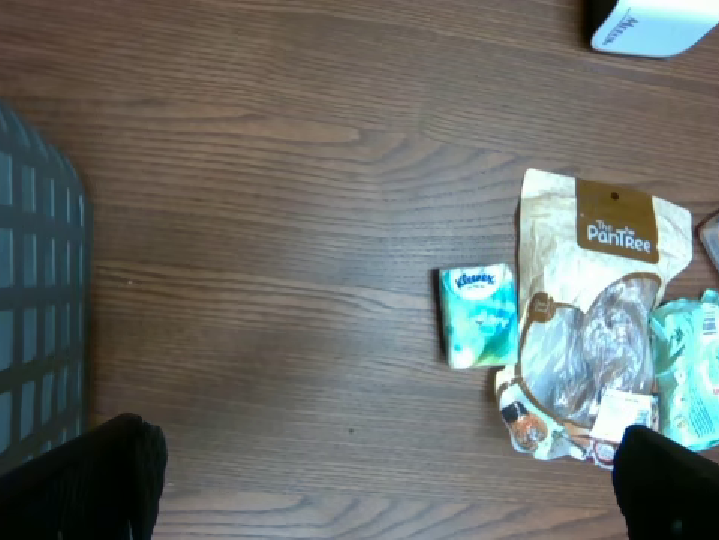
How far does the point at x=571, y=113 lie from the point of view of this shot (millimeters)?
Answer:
around 400 mm
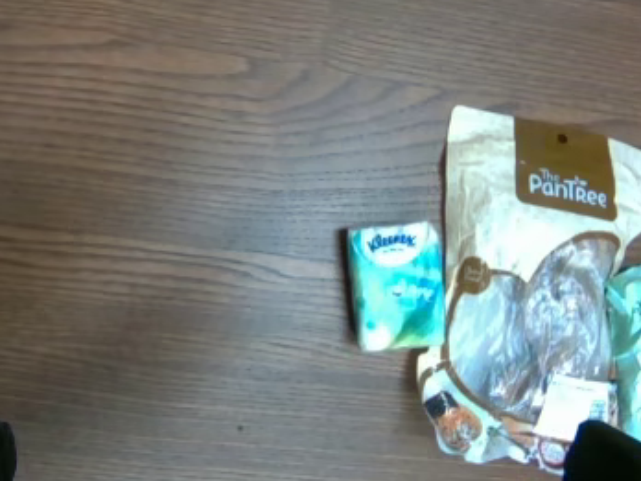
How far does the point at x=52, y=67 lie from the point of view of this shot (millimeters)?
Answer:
around 353 mm
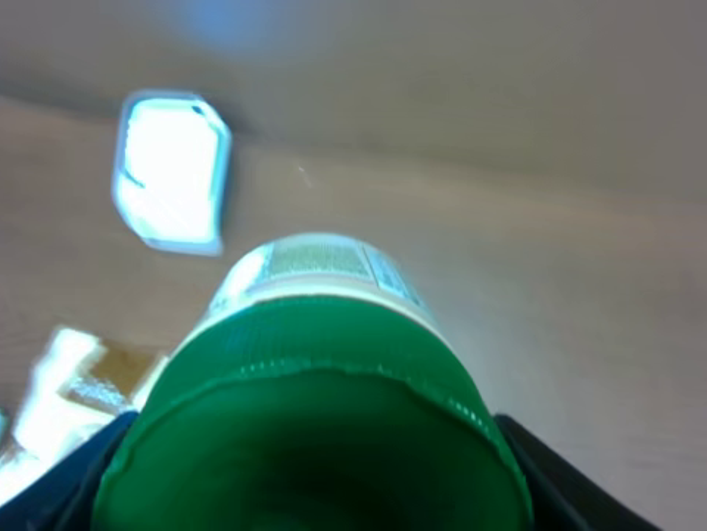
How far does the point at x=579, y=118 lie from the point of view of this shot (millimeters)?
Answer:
around 459 mm
